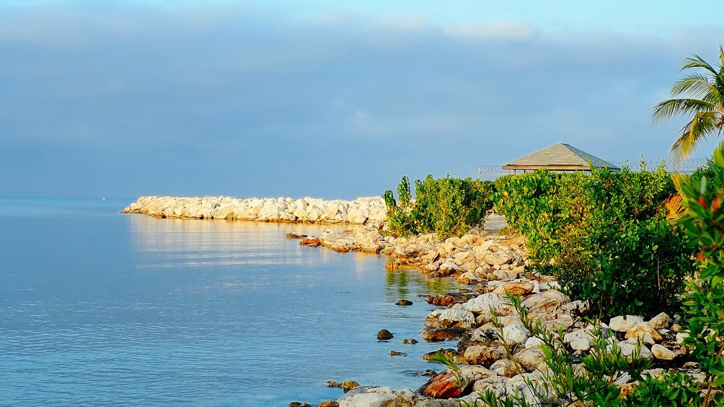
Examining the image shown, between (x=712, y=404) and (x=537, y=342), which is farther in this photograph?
(x=537, y=342)

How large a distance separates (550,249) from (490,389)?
13.3 metres

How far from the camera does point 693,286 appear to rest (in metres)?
4.23

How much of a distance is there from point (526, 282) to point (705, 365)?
61.5ft

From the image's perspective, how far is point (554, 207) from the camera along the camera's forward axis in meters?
23.1

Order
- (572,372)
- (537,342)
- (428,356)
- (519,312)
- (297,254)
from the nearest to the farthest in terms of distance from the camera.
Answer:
(572,372), (519,312), (537,342), (428,356), (297,254)

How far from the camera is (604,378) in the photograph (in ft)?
21.3

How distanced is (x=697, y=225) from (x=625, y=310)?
12.5m

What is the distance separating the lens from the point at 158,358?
16769 millimetres

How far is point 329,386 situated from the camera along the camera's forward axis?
549 inches

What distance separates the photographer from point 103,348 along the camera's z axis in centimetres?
1794

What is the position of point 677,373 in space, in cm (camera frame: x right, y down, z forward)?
(194, 105, 546)

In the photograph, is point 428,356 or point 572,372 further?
point 428,356

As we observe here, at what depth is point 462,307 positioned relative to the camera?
1970 cm

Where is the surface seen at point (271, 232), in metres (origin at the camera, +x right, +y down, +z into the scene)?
(-6.00, 1.95, 61.39)

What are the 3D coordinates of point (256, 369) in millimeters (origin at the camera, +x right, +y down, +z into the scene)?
(-1765, 2816, 15450)

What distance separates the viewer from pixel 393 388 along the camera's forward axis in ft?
43.4

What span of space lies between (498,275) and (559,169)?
1315 centimetres

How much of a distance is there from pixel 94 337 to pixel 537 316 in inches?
369

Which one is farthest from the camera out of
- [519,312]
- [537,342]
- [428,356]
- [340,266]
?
[340,266]

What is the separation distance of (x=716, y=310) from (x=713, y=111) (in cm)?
2850

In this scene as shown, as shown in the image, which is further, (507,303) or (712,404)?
(507,303)

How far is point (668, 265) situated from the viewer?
14.9 meters
